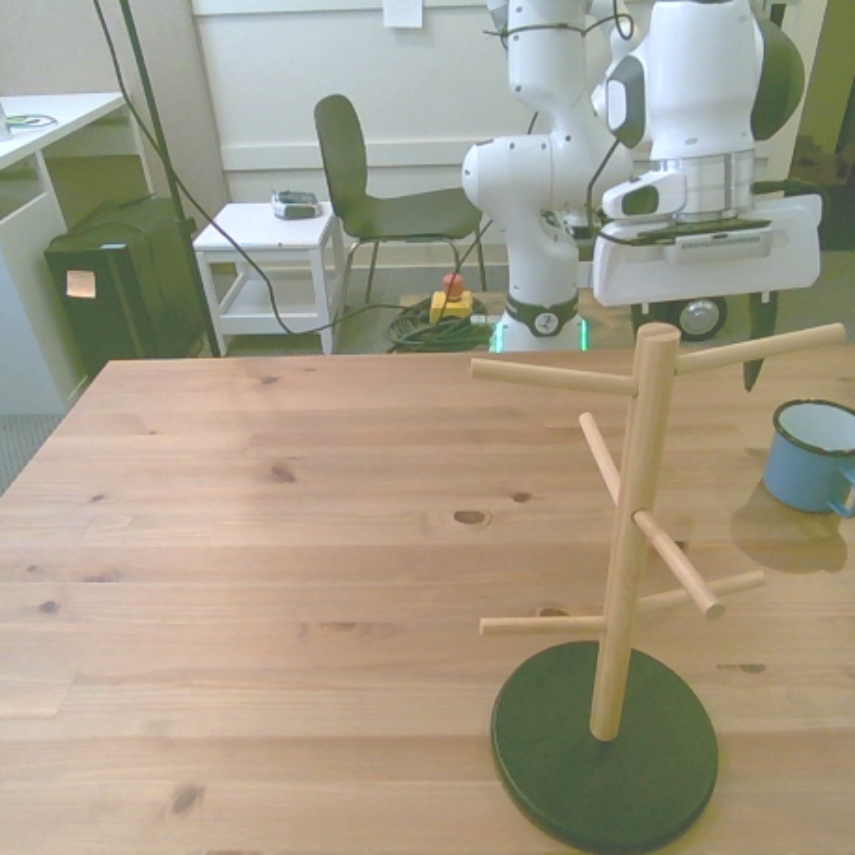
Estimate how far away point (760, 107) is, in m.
0.676
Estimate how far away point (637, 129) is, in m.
0.664
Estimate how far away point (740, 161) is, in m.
0.610
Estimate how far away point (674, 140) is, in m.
0.617
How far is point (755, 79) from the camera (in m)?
0.600
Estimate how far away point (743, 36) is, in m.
0.581
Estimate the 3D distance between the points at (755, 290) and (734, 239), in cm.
5.1
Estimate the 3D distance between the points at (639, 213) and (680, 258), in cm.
6.0
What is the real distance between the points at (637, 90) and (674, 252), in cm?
14.6
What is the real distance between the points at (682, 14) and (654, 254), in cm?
19.3
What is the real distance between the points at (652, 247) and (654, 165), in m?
0.071
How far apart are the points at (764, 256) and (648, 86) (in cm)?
18.0
